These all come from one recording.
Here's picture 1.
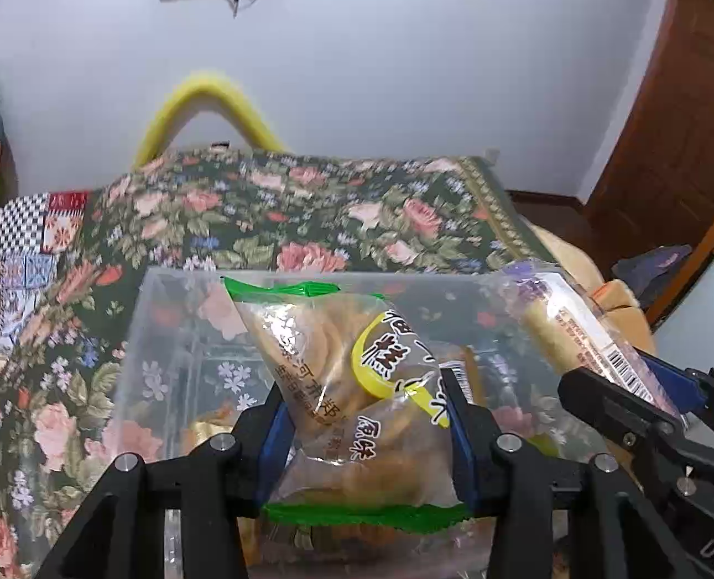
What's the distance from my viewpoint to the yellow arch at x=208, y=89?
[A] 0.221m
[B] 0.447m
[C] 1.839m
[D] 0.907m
[D]
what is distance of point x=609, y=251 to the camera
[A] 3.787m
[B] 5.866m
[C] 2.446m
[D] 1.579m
[D]
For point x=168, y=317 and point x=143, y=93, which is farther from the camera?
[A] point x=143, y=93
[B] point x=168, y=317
[A]
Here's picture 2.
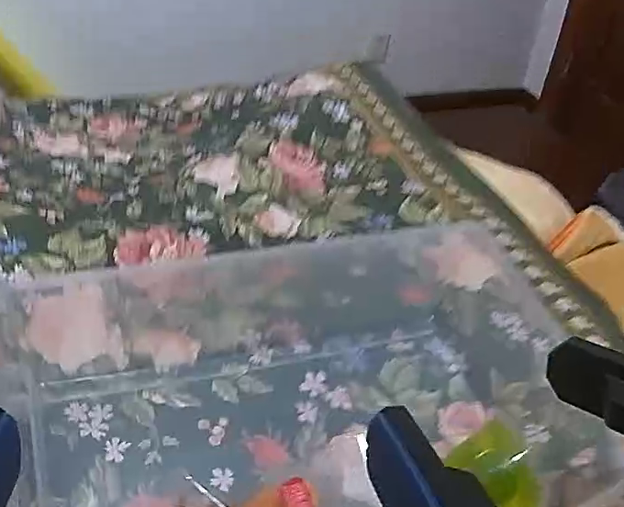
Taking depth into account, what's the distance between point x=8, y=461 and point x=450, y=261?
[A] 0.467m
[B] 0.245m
[B]
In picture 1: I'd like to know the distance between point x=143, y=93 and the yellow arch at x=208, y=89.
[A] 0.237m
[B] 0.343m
[A]
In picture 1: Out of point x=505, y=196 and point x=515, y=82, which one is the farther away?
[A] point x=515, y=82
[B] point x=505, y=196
[A]
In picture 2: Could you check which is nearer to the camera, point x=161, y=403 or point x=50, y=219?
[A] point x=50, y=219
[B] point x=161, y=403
[B]
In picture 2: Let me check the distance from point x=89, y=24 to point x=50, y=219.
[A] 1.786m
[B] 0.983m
[B]
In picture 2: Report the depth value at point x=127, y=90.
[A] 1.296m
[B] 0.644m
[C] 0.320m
[A]
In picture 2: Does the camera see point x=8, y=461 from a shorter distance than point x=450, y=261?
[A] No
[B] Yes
[B]
